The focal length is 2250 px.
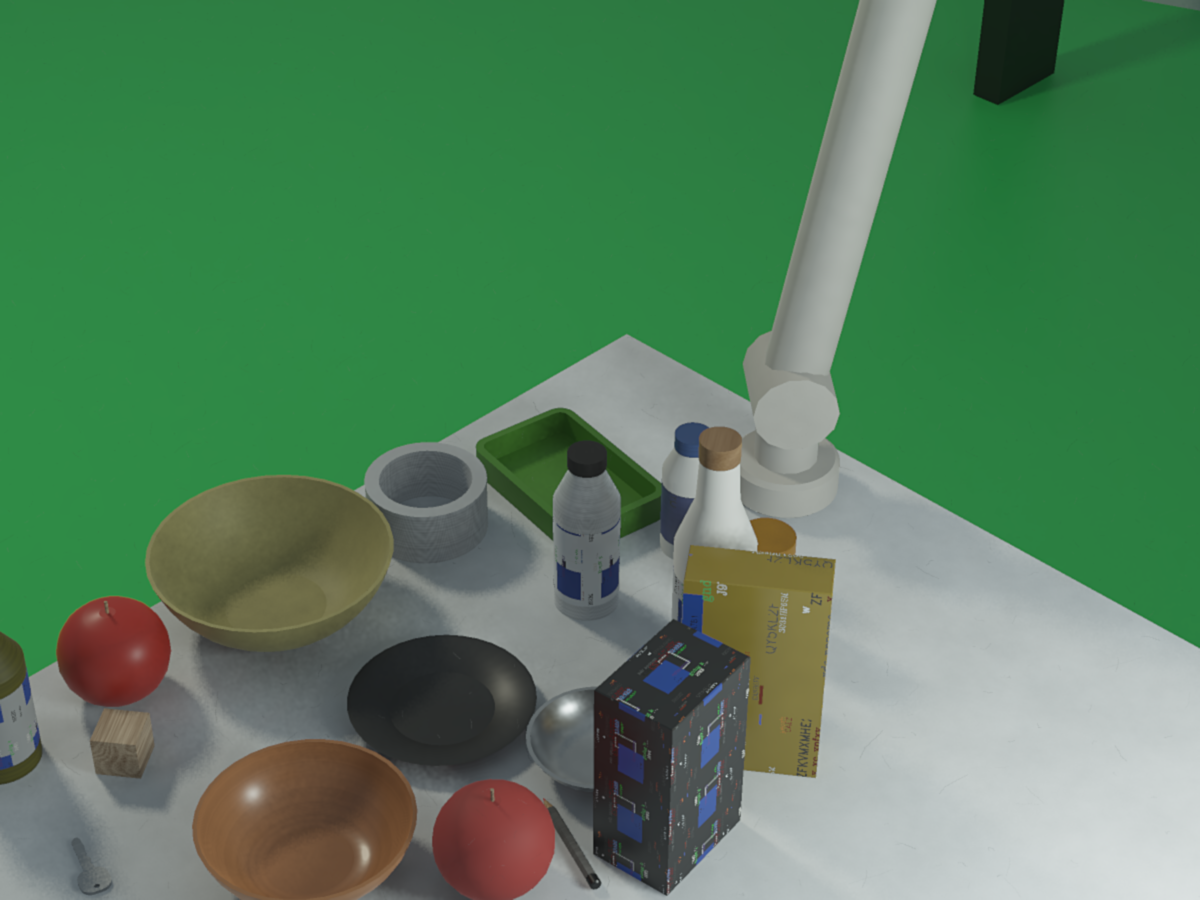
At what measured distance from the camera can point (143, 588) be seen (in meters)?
3.070

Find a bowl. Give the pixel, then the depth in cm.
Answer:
[305,822], 157.9 cm

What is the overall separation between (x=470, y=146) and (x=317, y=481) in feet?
7.619

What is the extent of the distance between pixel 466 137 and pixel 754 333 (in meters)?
0.797

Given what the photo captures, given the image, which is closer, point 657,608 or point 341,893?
point 341,893

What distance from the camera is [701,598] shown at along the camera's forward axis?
1.536 metres

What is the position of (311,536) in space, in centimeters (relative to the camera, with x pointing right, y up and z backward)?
(-23.2, -7.0, -180.6)

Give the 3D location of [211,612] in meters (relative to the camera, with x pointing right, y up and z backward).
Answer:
(-0.303, -0.127, -1.754)

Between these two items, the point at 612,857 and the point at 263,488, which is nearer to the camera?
the point at 612,857

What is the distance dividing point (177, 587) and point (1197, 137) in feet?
9.264

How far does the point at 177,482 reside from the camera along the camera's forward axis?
3259mm

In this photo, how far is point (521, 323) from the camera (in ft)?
11.792

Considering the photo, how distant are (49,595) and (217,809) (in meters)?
1.583

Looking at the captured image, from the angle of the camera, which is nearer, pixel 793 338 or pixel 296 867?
pixel 296 867

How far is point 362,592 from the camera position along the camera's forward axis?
1.751 metres

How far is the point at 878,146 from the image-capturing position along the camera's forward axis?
1.673m

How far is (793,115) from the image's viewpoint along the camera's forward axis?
415.0 cm

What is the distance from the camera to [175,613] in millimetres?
1679
